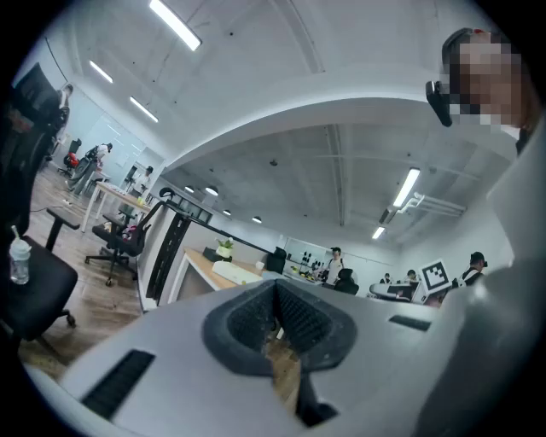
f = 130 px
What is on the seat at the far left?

A clear cup with a straw

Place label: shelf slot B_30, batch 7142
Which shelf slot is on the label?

B_30

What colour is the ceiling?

The ceiling is white.

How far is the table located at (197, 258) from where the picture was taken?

2.9 ft.

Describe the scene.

This is a wide fisheye view of an open office or workshop with desks, black office chairs and long ceiling lights. Several people are standing or working around the room. A grey surface with a dark, funnel-like part fills the foreground, and a person with a blurred face is at the upper right.

